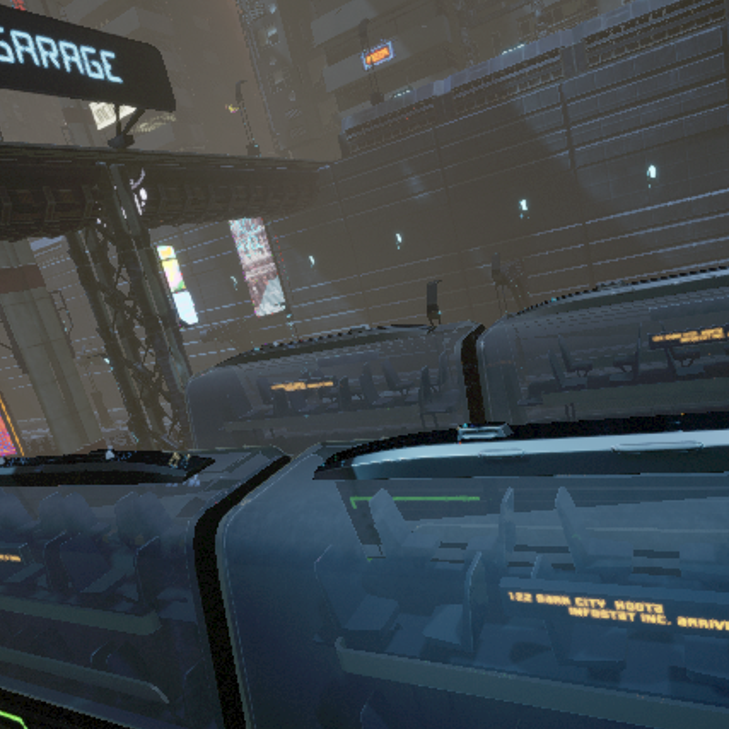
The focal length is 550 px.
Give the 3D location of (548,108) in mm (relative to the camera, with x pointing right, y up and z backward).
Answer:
(8187, 11267, -24288)

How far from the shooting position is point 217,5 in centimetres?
5535

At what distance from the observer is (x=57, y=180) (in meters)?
17.3

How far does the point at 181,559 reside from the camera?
8.31m

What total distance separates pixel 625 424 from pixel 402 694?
196 inches

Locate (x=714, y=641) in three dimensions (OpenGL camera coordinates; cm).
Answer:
(265, -210, -400)

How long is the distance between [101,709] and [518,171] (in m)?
25.1

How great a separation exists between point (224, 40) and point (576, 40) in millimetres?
43285

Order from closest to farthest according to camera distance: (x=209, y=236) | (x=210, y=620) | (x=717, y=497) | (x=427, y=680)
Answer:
(x=427, y=680) < (x=210, y=620) < (x=717, y=497) < (x=209, y=236)

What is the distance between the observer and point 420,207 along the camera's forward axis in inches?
1105

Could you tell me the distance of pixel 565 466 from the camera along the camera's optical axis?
4342 millimetres

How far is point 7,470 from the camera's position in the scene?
856cm

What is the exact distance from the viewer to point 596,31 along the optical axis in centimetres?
2306

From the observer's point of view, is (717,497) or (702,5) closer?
(717,497)

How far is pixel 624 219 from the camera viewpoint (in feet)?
78.7

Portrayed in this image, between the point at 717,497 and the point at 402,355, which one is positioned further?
the point at 402,355

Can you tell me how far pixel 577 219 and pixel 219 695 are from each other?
80.6 ft

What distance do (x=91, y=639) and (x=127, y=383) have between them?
13216 mm

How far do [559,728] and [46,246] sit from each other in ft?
156

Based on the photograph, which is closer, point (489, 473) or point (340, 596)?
point (489, 473)

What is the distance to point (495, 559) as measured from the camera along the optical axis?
225 inches

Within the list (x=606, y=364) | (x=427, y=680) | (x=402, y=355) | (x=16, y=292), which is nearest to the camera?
(x=427, y=680)

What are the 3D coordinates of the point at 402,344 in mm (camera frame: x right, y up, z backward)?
(2181, 1103, -31017)
